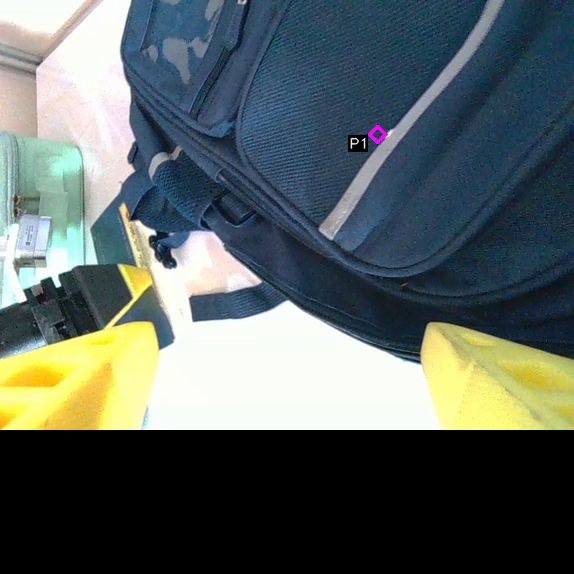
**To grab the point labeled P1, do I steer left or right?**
right

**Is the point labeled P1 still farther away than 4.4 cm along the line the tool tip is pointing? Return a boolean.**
true

